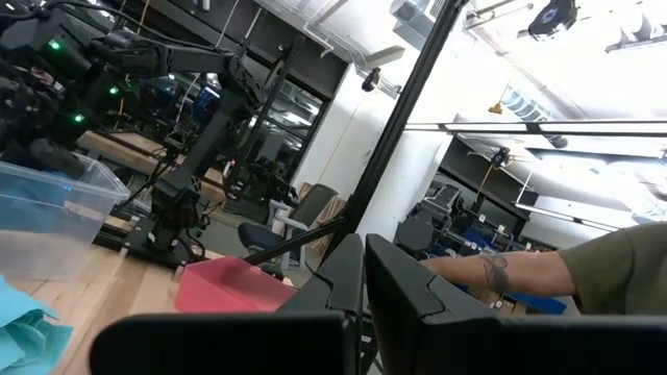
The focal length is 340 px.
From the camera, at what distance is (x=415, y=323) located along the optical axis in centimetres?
6.1

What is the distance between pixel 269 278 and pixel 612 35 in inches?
105.67

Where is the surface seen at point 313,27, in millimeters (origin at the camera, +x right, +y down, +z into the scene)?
(-276, -1987, 4090)

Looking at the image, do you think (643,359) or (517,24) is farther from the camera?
(517,24)

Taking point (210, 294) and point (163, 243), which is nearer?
point (210, 294)

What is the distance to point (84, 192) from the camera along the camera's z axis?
456 mm

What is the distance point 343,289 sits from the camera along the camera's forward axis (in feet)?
0.224

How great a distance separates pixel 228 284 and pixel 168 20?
4.138 metres

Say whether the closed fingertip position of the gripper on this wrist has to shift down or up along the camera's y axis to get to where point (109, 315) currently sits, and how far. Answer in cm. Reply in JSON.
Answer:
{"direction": "down", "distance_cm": 14.8}

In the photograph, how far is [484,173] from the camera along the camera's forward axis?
476.2 cm

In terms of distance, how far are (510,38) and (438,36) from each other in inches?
103.71

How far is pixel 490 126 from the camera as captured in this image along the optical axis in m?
3.158

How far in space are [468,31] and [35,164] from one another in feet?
10.955

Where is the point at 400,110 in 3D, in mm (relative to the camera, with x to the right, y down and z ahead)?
(145, -179, 757)

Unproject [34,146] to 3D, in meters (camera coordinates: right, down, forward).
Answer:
(-0.406, -0.060, 0.451)

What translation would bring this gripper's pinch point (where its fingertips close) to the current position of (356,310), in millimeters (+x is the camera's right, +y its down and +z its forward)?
(-6, 2, -49)

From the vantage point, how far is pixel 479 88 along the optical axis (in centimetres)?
335.5

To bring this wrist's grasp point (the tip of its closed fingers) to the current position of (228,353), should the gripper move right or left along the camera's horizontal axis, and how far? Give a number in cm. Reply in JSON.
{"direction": "left", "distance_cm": 2.1}

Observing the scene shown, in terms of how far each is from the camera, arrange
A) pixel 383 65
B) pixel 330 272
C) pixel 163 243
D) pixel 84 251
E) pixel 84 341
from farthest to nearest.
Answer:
1. pixel 383 65
2. pixel 163 243
3. pixel 84 251
4. pixel 84 341
5. pixel 330 272

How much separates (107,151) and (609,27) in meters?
3.009

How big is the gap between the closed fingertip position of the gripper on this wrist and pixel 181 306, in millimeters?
525

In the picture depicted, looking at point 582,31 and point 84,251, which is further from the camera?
point 582,31

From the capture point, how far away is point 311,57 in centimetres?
436.9

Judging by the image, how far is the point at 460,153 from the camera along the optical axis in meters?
4.713

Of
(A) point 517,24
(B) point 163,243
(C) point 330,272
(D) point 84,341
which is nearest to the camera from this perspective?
(C) point 330,272

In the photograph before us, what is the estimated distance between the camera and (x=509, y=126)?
9.899ft

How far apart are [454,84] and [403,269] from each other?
380.1 cm
